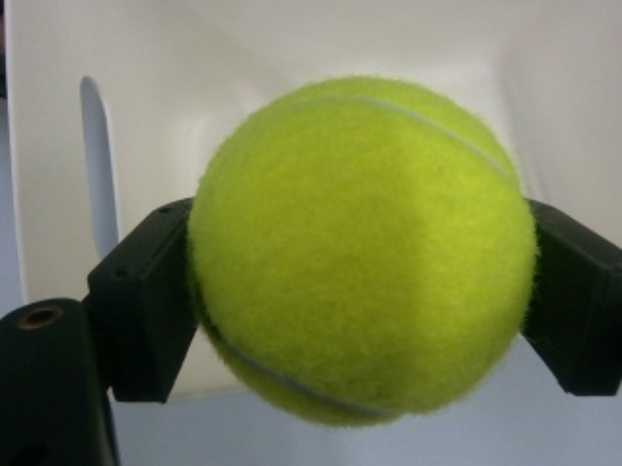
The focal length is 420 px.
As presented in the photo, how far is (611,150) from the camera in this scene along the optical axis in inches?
8.95

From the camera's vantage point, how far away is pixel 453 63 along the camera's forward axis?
283 mm

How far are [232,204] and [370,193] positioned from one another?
0.94 inches

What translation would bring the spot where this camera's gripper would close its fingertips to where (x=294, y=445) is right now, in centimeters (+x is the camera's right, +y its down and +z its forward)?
(-2.1, 11.7, 13.1)

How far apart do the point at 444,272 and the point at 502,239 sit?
1.4 cm

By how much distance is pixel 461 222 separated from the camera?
0.223ft

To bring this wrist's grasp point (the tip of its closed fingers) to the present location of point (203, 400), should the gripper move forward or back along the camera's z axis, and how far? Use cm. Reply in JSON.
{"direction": "forward", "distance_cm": 13.8}

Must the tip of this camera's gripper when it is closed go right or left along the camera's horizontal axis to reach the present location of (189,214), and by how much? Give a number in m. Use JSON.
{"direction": "left", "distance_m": 0.038}

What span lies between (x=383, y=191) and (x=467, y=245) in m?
0.016

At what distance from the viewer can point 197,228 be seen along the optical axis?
8.1 cm

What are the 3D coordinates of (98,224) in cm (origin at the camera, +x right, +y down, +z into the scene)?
(-13.6, -0.6, 27.2)

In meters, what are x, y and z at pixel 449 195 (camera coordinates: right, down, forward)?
(0.023, -0.006, 0.068)

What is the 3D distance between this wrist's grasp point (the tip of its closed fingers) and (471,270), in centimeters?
4.7

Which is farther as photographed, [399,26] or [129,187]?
[399,26]

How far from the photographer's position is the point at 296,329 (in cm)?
6.7

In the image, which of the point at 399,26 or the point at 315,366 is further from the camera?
the point at 399,26

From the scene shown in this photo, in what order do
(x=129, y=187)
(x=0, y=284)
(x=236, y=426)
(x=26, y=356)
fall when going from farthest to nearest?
(x=0, y=284) → (x=236, y=426) → (x=129, y=187) → (x=26, y=356)

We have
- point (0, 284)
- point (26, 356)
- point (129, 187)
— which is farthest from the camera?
point (0, 284)

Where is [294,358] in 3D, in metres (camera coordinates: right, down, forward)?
(-0.003, 0.020, 0.068)

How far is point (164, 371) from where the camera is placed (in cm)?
7.8

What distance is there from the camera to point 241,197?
0.073 meters

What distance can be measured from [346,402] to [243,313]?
0.074 ft

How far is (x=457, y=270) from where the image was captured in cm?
6.7

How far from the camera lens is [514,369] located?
9.84 inches

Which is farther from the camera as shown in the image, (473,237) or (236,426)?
(236,426)

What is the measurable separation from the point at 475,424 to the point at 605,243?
20.2 cm

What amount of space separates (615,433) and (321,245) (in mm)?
273
